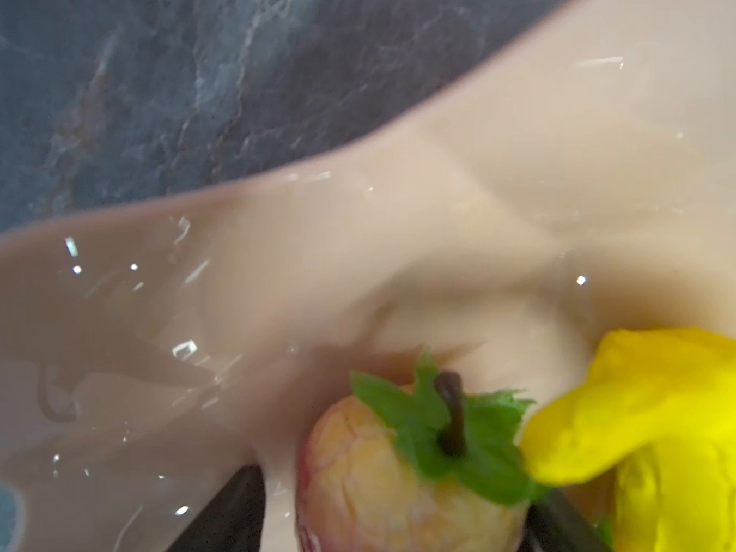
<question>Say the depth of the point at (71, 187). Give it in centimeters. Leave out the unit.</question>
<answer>10.2</answer>
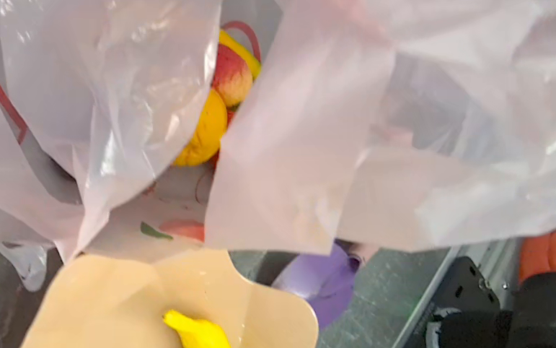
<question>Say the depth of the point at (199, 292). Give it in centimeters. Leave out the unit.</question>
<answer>34.0</answer>
